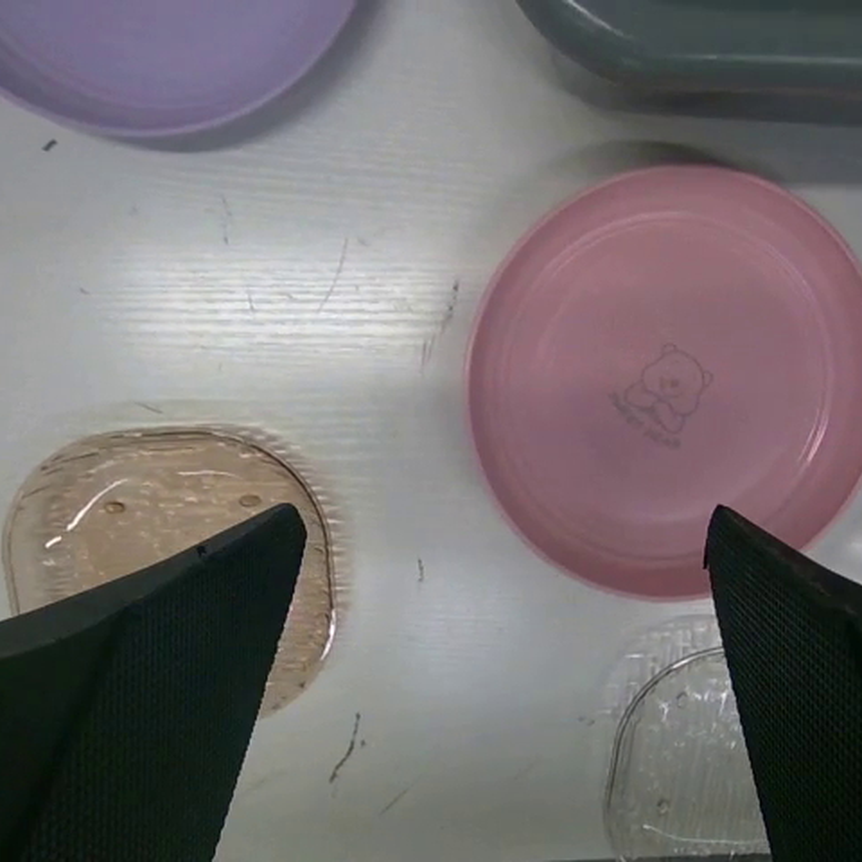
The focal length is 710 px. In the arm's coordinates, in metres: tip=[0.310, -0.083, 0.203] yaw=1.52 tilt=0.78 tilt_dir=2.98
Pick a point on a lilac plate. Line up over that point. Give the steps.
Lilac plate: pixel (112, 67)
Going straight down, the gripper lands at: (477, 431)
Error right in the picture ≈ -0.155 m
Error up in the picture ≈ 0.155 m
Picture right, in the arm's axes = (cos(yaw), sin(yaw)) = (cos(1.52), sin(1.52)) = (0.051, 0.999)
Picture up, in the arm's axes = (-sin(yaw), cos(yaw)) = (-0.999, 0.051)
Move = error right × picture right + error up × picture up = -0.155 × (0.051, 0.999) + 0.155 × (-0.999, 0.051) = (-0.163, -0.147) m
Goal = tip + move = (0.310, -0.083) + (-0.163, -0.147) = (0.147, -0.230) m
Length of the move = √((-0.163)² + (-0.147)²) = 0.219 m
Lined up to begin with (within 0.02 m)? 0.219 ≥ 0.02, so no
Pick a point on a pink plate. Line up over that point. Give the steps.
Pink plate: pixel (679, 358)
Going straight down, the gripper lands at: (477, 431)
Error right in the picture ≈ 0.097 m
Error up in the picture ≈ 0.033 m
Picture right, in the arm's axes = (cos(yaw), sin(yaw)) = (cos(1.52), sin(1.52)) = (0.051, 0.999)
Picture up, in the arm's axes = (-sin(yaw), cos(yaw)) = (-0.999, 0.051)
Move = error right × picture right + error up × picture up = 0.097 × (0.051, 0.999) + 0.033 × (-0.999, 0.051) = (-0.028, 0.099) m
Goal = tip + move = (0.310, -0.083) + (-0.028, 0.099) = (0.282, 0.016) m
Length of the move = √((-0.028)² + 0.099²) = 0.103 m
Lined up to begin with (within 0.02 m)? 0.103 ≥ 0.02, so no
